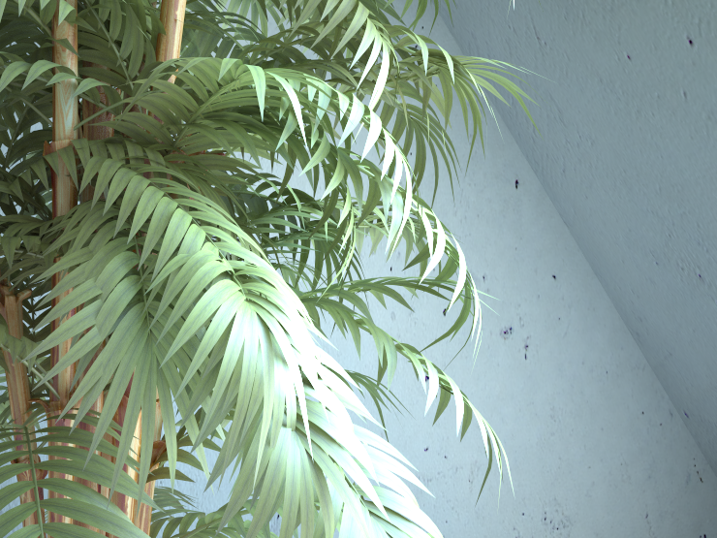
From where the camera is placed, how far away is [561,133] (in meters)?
1.97

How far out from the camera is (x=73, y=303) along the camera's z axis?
0.61 meters

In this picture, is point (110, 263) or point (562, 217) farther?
point (562, 217)

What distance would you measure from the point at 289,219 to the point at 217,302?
51 centimetres

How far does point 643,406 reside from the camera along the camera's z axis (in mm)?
2298

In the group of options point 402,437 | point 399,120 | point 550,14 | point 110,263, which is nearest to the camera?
point 110,263

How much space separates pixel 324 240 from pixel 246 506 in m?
0.34

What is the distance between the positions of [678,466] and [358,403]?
1950 millimetres

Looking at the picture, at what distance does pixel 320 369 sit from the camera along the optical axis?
2.04 feet

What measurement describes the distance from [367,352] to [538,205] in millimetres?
576

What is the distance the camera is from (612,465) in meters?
2.27

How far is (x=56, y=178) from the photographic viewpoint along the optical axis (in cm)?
79

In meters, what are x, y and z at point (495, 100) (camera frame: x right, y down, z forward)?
(0.34, -0.42, 2.13)

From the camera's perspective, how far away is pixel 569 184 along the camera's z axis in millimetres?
2081

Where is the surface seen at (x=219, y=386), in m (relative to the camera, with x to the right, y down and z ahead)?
(-0.08, 0.07, 0.52)

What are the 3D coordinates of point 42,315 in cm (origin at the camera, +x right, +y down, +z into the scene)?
(-35, 5, 93)

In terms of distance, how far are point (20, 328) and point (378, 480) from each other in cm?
44

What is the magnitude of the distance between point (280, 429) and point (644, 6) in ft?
3.98

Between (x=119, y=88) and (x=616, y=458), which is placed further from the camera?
(x=616, y=458)

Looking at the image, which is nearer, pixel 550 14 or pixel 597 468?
pixel 550 14

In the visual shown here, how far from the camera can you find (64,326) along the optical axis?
0.59m

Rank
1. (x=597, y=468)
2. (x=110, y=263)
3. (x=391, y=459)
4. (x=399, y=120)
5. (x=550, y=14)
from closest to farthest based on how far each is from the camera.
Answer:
(x=110, y=263) < (x=391, y=459) < (x=399, y=120) < (x=550, y=14) < (x=597, y=468)

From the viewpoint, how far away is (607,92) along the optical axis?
174 centimetres
